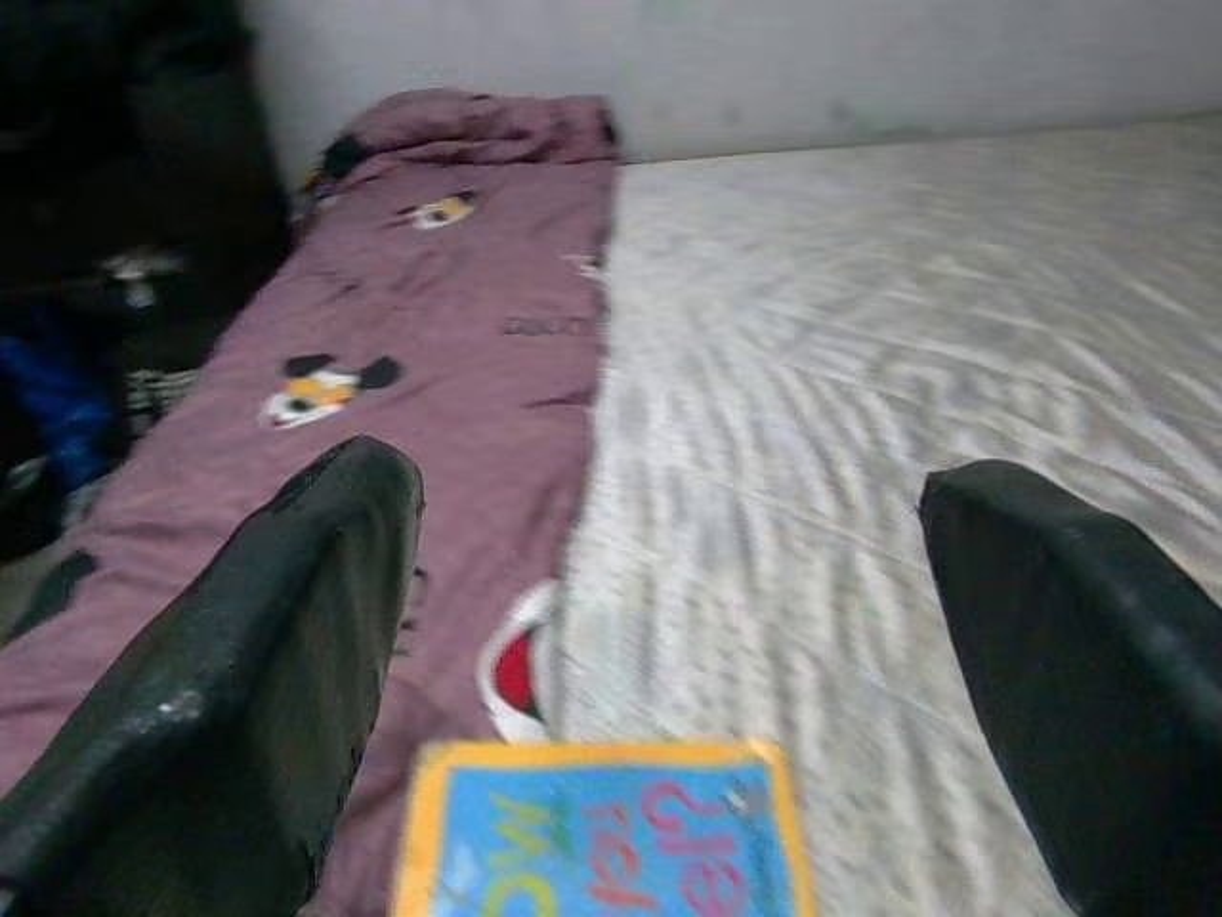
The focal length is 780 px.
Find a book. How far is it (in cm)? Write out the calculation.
Position in the image: (520, 830)
Endpoints: (405, 829), (799, 829)
Apparent span = 799 - 405 = 394 px
Actual span ≈ 18.5 cm
Depth = focal length * actual span / apparent span = 780 * 18.5 / 394 = 36.6 cm
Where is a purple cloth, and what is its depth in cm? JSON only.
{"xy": [451, 319], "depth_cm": 83.8}
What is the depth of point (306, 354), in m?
0.82
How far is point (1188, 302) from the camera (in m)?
0.78
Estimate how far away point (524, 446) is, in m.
0.64
